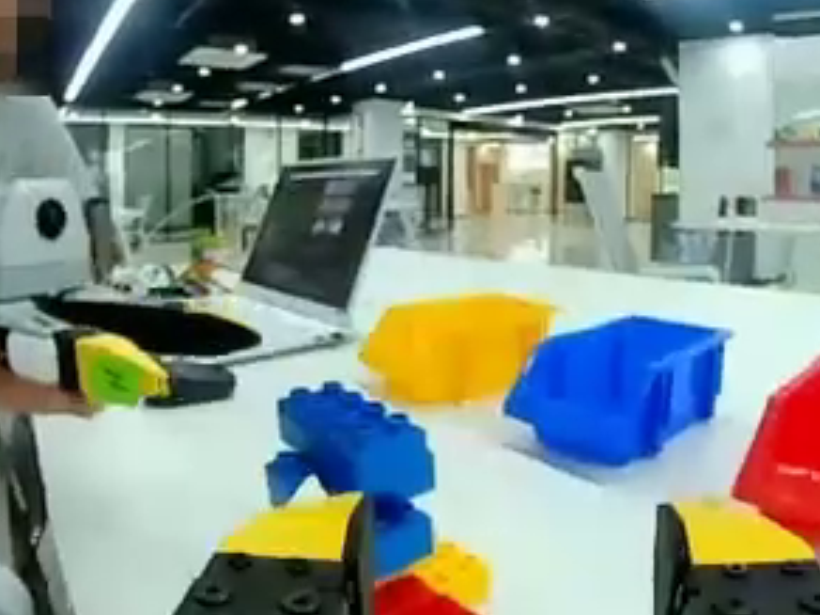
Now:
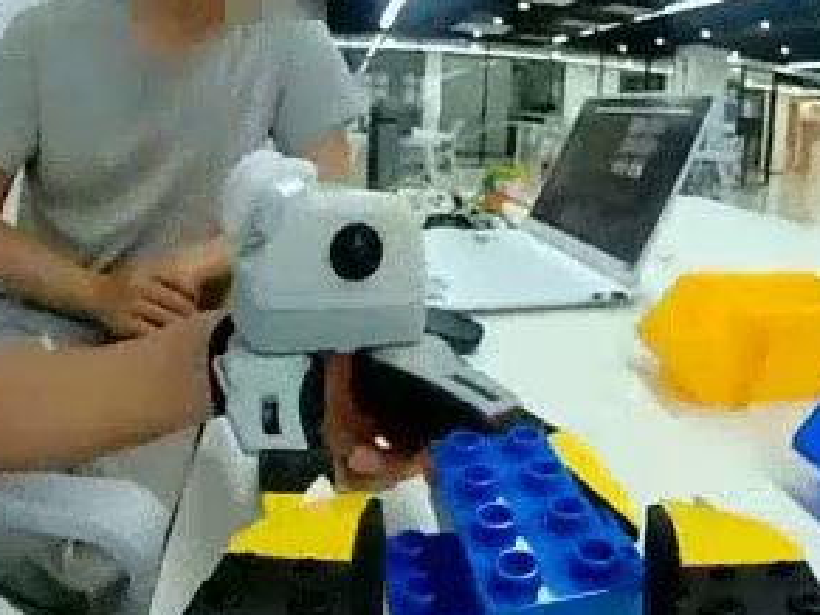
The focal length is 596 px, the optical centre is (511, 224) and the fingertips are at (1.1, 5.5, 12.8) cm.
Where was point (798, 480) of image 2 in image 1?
[516, 438]
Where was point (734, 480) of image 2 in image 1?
[467, 448]
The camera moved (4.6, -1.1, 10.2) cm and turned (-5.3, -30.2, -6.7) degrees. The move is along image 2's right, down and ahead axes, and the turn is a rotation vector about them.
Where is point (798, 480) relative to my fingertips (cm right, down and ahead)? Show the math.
Match in image 1: (516, 438)
Lens distortion: too large to triangulate
Estimated depth ~ 30.5 cm
Right of the camera ~ 17.3 cm
Down from the camera ~ 15.4 cm
From the fingertips = (right, down, depth) - fingertips = (17.3, 15.4, 30.5) - (1.1, 5.5, 12.8) = (16.2, 9.9, 17.7) cm
Is that point where the fingertips would close? no
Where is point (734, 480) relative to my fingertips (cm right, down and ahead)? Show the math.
Match in image 1: (467, 448)
Lens distortion: too large to triangulate
Estimated depth ~ 30.9 cm
Right of the camera ~ 13.0 cm
Down from the camera ~ 15.0 cm
From the fingertips = (right, down, depth) - fingertips = (13.0, 15.0, 30.9) - (1.1, 5.5, 12.8) = (11.9, 9.5, 18.1) cm
Is that point where the fingertips would close? no
